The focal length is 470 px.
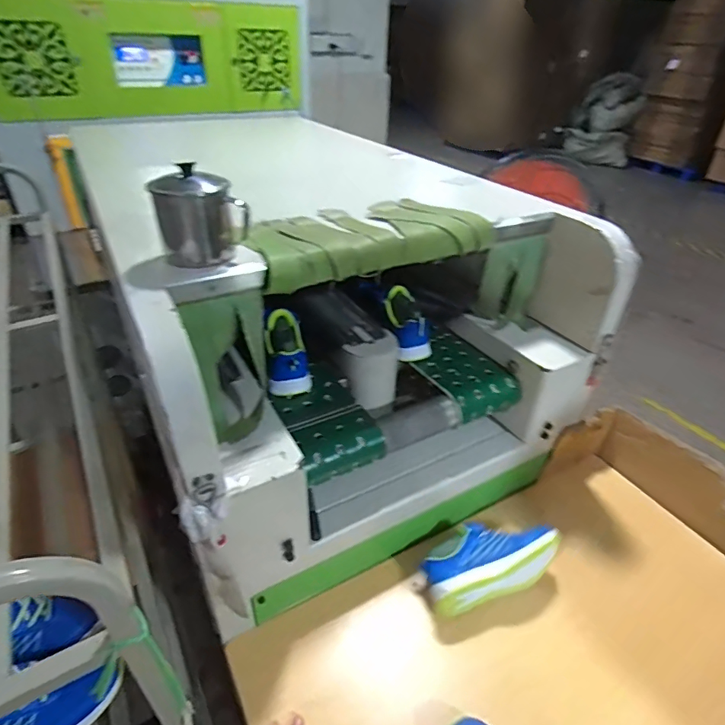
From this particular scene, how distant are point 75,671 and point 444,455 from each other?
23.77 inches

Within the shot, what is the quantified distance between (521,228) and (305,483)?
20.60 inches

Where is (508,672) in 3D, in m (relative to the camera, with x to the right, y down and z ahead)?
(0.207, 0.441, 0.671)

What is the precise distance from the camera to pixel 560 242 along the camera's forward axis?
79.3 cm

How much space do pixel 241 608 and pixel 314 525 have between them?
0.145m

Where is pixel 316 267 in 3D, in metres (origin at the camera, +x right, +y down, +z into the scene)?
(-0.060, -0.123, 0.613)

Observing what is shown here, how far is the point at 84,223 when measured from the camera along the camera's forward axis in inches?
63.88

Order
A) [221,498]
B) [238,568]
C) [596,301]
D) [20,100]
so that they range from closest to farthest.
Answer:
[221,498] < [238,568] < [596,301] < [20,100]

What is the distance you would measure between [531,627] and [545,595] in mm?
60

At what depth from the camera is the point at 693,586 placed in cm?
77.9

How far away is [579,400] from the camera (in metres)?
0.879

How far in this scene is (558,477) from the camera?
96.3 cm

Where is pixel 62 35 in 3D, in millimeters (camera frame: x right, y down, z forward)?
(-838, -914, 1321)

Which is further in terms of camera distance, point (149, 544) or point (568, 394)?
point (149, 544)

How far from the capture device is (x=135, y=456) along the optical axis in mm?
1628

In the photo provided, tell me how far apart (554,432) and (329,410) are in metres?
0.431

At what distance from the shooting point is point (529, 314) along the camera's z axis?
87.6cm

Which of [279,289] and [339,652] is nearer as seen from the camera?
[279,289]

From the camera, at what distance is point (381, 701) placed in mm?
638

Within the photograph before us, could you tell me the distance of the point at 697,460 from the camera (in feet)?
2.763

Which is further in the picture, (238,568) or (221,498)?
(238,568)

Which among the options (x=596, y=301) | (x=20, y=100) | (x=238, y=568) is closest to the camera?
(x=238, y=568)

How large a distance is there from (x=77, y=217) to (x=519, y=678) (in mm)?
1766
